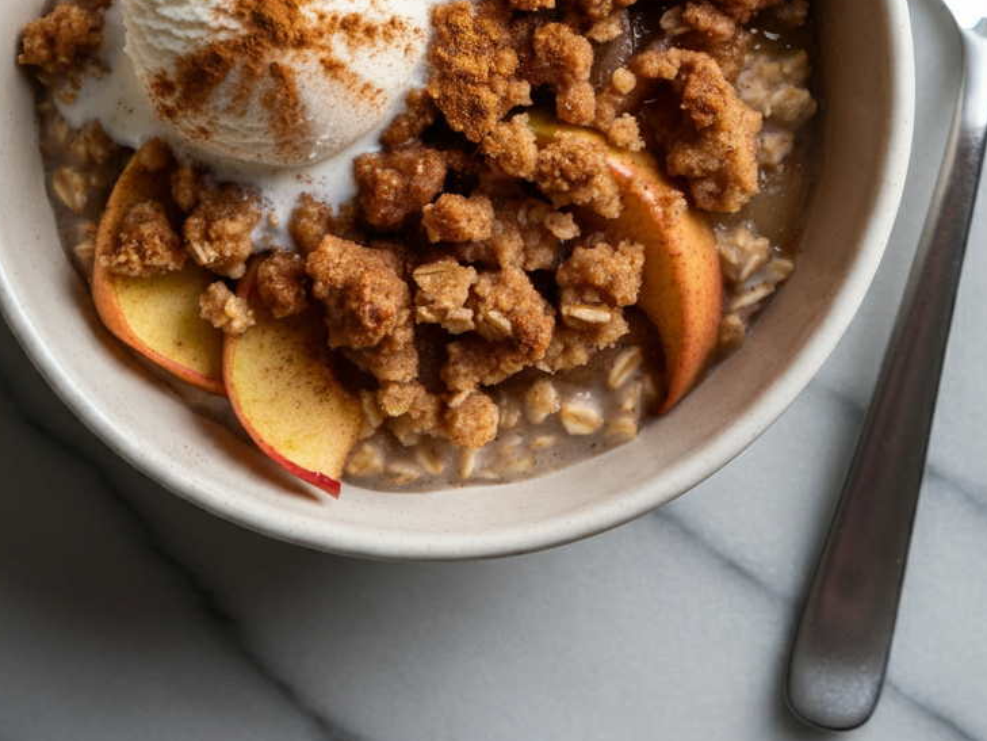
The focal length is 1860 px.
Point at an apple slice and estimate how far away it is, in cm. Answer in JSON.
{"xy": [668, 258], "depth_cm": 28.6}
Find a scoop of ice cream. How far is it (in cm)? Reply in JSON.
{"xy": [280, 3], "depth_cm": 28.1}
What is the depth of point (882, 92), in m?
0.287
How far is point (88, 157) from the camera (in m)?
0.301
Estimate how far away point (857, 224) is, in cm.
28.8
